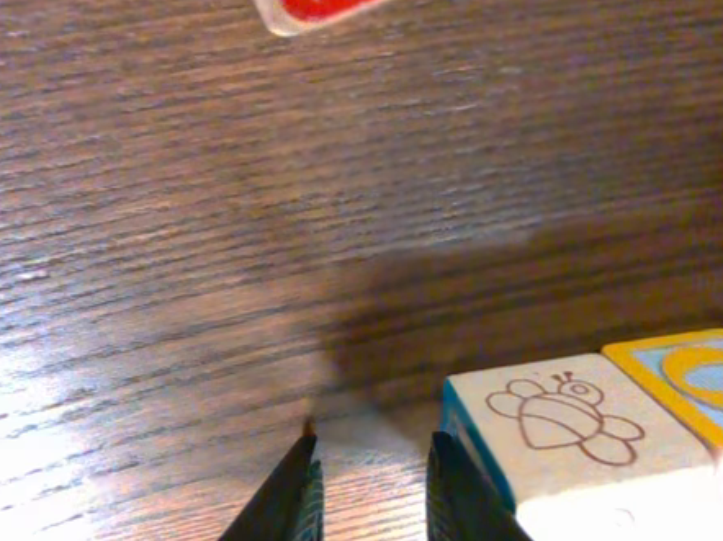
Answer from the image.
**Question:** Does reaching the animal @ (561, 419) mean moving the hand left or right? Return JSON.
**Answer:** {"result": "right"}

